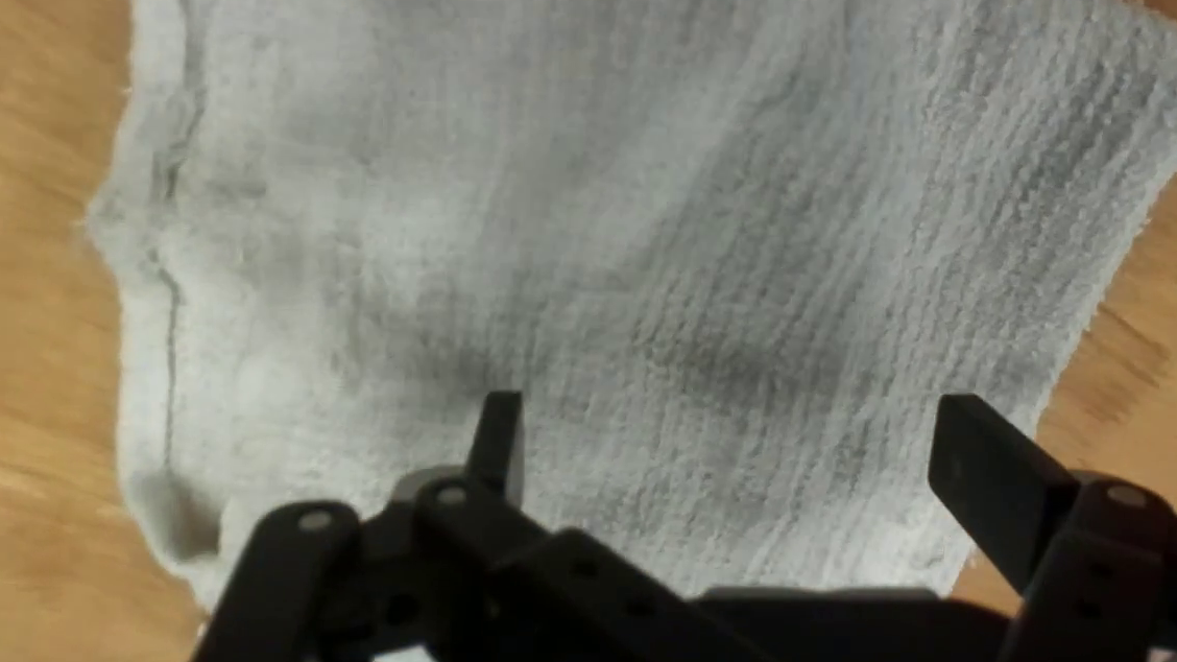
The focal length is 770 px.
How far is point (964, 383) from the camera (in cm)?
17.4
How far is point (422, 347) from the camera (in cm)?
15.5
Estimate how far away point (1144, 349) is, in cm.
19.3
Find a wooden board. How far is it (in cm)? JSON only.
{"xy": [52, 606], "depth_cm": 18.8}
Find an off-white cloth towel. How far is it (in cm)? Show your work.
Position in the image: (715, 186)
Edge pixels: (112, 269), (1114, 269)
Size in pixels = 1114 - 112 = 1002 px
Real size ~ 19.9 cm
Distance from the camera = focal length * real size / size in pixels = 770 * 19.9 / 1002 = 15.3 cm
